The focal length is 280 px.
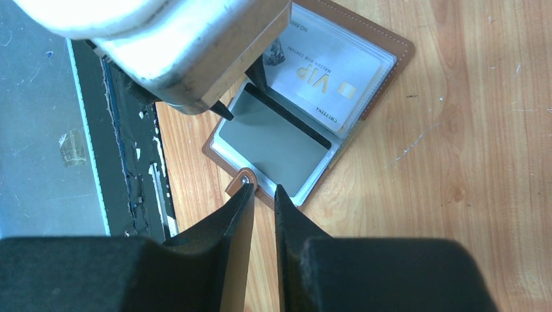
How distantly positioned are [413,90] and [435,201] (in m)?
0.076

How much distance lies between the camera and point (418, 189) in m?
0.192

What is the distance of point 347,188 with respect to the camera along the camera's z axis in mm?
214

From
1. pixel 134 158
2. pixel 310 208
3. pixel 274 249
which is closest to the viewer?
pixel 310 208

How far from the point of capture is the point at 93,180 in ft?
1.182

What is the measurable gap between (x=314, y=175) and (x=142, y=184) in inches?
8.49

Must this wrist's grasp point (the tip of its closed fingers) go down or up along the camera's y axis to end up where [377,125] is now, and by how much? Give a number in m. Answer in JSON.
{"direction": "up", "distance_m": 0.040}

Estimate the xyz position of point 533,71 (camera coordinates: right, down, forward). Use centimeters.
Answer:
(14.7, -4.7, 15.7)

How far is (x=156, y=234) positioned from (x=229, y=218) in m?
0.267

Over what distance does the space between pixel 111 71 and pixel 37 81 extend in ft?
0.527

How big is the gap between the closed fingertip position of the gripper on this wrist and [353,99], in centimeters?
9.2

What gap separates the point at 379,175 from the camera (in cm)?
20.2

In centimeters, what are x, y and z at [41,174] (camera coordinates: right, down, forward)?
(-35.0, 3.0, 41.9)

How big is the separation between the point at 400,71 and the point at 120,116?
0.295 metres

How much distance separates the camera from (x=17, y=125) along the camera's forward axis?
43.4 cm

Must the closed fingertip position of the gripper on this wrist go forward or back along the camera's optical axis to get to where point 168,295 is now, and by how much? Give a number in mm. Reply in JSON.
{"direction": "back", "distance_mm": 107}

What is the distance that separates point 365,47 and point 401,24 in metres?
0.029

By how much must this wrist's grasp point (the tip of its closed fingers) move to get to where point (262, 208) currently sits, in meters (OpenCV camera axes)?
(-0.004, 0.029, 0.103)

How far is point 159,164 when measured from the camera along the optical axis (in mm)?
305

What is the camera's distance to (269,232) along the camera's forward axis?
25.2cm

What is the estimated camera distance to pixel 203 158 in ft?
0.902

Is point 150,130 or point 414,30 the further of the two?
point 150,130

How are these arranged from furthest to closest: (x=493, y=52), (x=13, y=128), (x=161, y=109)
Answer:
(x=13, y=128), (x=161, y=109), (x=493, y=52)

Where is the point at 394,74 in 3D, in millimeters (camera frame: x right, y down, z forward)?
(82, -54, 189)

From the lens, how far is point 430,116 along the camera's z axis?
183 millimetres

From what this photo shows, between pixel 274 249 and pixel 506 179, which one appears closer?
pixel 506 179
